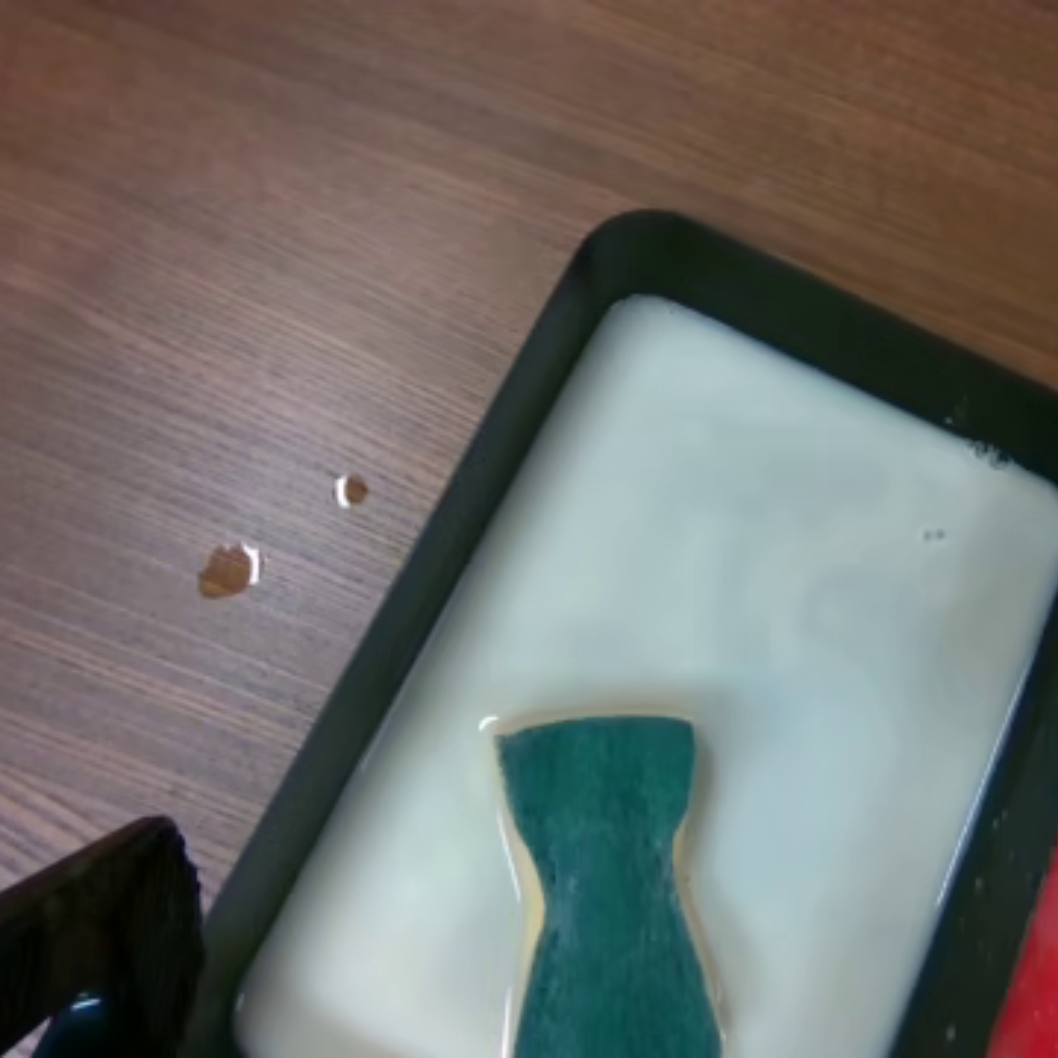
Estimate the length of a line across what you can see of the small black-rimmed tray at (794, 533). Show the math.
Real size ≈ 19.2 cm
Opposite edges: (382, 607), (1027, 914)
Size in pixels = sqrt((1027 - 382)^2 + (914 - 607)^2) = 714 px
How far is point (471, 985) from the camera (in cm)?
26.5
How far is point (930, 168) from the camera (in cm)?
34.4
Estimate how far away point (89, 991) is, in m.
0.080
